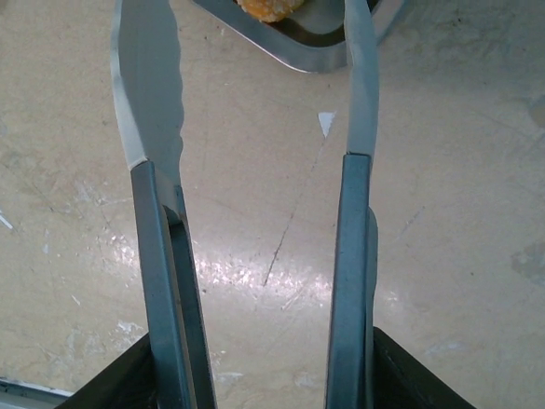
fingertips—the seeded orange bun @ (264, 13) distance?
Roughly 16.0 centimeters.
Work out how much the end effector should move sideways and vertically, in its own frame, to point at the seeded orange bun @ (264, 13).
Left 0.1 centimeters, up 8.1 centimeters.
